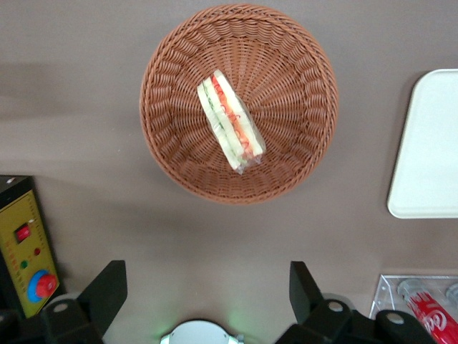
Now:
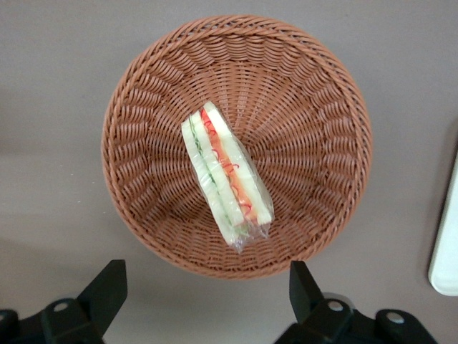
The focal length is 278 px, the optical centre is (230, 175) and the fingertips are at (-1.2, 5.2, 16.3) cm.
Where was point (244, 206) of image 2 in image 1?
[244, 143]
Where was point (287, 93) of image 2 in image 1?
[276, 61]
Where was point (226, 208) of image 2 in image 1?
[231, 144]
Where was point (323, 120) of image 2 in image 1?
[304, 82]
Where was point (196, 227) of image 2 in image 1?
[209, 167]
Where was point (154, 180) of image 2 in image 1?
[177, 131]
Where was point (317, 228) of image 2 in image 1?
[299, 165]
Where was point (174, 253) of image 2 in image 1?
[193, 185]
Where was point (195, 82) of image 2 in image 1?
[206, 54]
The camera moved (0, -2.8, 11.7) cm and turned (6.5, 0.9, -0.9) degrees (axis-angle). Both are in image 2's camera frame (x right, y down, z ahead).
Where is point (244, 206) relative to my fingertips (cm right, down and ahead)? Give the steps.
In image 1: (244, 143)
Lens distortion: small
Without the rotation = (244, 143) rotated by (-6.5, -0.9, 0.9) degrees = (240, 175)
Disparity in y = 175 − 206 = -31 px
Pixels from centre = 175 − 175 = 0 px
Depth = (focal length × move down − pixels from centre × move ahead) ÷ disparity = (278 × (-2.8) − 0 × 11.7) ÷ (-31) = (-778.4 − 0) ÷ (-31) = -778.4 ÷ (-31) = 25.1 cm
Right of the camera = (x − centre x) × depth ÷ focal length = (244 − 230) × 25.1 ÷ 278 = 1.3 cm
Down from the camera = (y − centre y) × depth ÷ focal length = (206 − 175) × 25.1 ÷ 278 = 2.8 cm
From the fingertips = (right, down, depth) − fingertips = (1.3, 2.8, 25.1) − (-1.2, 5.2, 16.3) = (2.5, -2.4, 8.8) cm
If I closed now, would that point be between the fingertips? no
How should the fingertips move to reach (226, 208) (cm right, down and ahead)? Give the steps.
In image 1: (231, 144)
Lens distortion: small
Without the rotation = (231, 144) rotated by (-6.5, -0.9, 0.9) degrees = (227, 176)
Disparity in y = 176 − 208 = -32 px
Pixels from centre = 176 − 175 = 1 px
Depth = (focal length × move down − pixels from centre × move ahead) ÷ disparity = (278 × (-2.8) − 1 × 11.7) ÷ (-32) = (-778.4 − 11.7) ÷ (-32) = -790.1 ÷ (-32) = 24.7 cm
Right of the camera = (x − centre x) × depth ÷ focal length = (226 − 230) × 24.7 ÷ 278 = -0.4 cm
Down from the camera = (y − centre y) × depth ÷ focal length = (208 − 175) × 24.7 ÷ 278 = 2.9 cm
From the fingertips = (right, down, depth) − fingertips = (-0.4, 2.9, 24.7) − (-1.2, 5.2, 16.3) = (0.8, -2.3, 8.4) cm
If I closed now, would that point be between the fingertips? no
